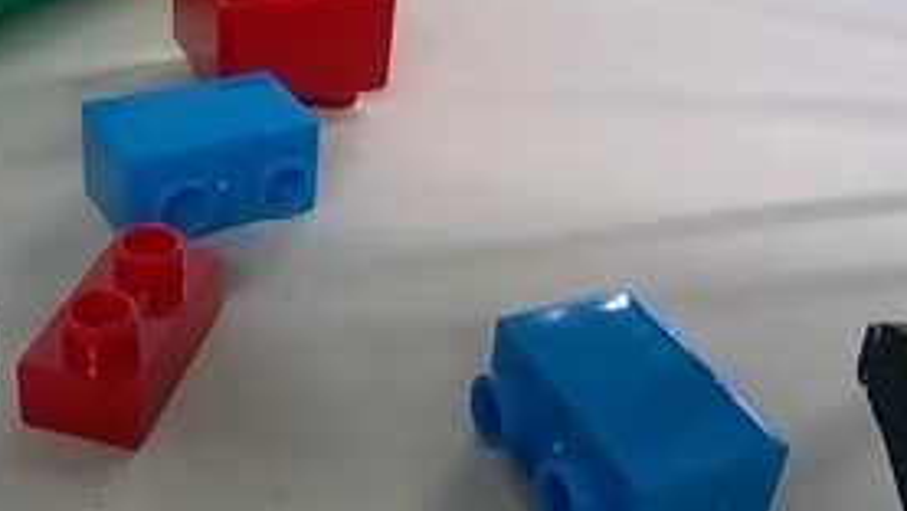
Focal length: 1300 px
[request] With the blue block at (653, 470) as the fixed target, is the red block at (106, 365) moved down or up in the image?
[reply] Down.
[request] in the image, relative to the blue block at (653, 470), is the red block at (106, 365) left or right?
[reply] Left.
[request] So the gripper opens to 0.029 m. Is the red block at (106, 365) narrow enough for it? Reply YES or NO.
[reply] YES.
